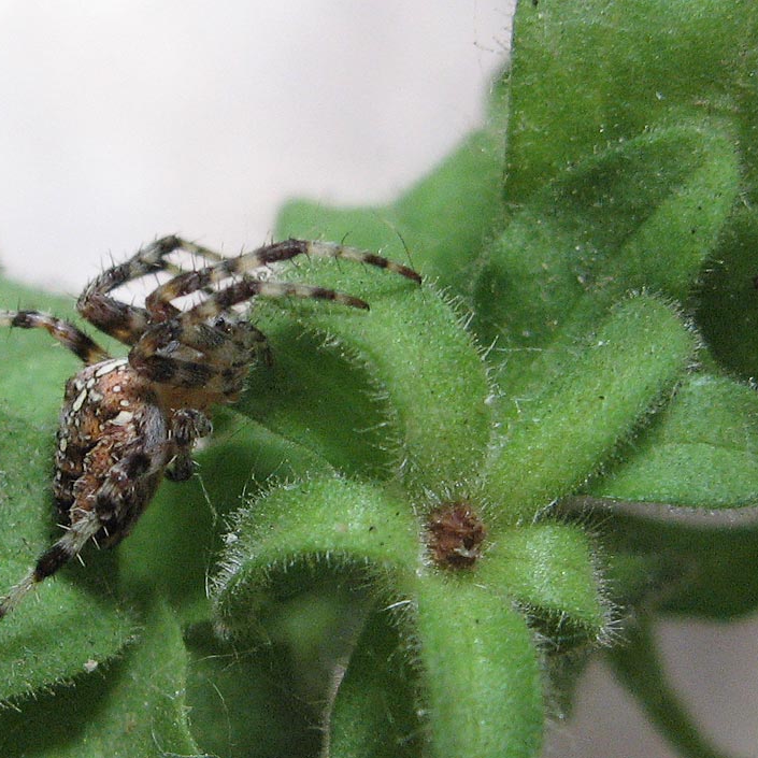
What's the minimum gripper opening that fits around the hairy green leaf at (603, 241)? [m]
0.006 metres

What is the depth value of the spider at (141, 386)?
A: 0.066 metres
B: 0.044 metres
A

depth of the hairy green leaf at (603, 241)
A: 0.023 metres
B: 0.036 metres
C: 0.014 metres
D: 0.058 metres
D

